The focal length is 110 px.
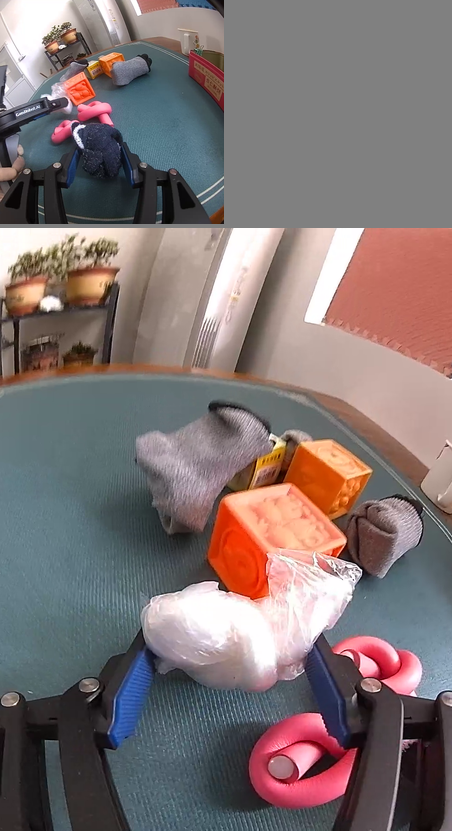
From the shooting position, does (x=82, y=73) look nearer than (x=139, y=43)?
Yes

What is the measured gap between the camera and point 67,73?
10.54 inches

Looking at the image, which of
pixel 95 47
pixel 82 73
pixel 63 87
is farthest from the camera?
pixel 95 47

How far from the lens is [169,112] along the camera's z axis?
145mm

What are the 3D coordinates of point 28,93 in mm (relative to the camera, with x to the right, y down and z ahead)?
(-1952, -471, 1895)

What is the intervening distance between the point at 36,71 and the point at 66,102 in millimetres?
2196

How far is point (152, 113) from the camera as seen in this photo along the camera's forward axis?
0.155 meters

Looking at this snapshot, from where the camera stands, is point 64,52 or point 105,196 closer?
point 105,196

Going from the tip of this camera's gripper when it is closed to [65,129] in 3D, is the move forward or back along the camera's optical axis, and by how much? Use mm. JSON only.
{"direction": "forward", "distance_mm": 22}

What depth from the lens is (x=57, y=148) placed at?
0.534 ft

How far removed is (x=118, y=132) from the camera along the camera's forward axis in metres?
0.106

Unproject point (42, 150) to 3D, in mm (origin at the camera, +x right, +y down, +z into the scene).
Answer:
(-139, 78, 170)

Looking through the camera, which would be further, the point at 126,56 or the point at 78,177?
the point at 126,56

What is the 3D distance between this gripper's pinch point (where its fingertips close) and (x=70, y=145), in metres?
0.065

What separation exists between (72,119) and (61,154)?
0.261 ft

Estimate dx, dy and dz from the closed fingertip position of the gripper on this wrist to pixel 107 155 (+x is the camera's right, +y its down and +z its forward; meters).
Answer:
(0.011, -0.005, -0.038)

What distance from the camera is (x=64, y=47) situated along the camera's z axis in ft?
3.971

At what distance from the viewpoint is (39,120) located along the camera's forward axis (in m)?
0.258

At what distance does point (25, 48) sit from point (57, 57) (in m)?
0.815

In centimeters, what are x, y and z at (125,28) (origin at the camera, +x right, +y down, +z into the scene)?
(21.3, -109.2, 106.5)

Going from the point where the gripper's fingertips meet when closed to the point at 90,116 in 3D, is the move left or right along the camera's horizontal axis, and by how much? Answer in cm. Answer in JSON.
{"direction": "left", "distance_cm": 1.9}

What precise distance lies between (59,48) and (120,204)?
5.687ft

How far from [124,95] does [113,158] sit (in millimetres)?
142

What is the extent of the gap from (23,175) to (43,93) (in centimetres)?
48.7

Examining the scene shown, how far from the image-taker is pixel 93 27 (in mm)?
1073

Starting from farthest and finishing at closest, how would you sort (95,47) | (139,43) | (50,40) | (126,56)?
(95,47) > (50,40) > (139,43) > (126,56)

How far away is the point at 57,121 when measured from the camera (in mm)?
220
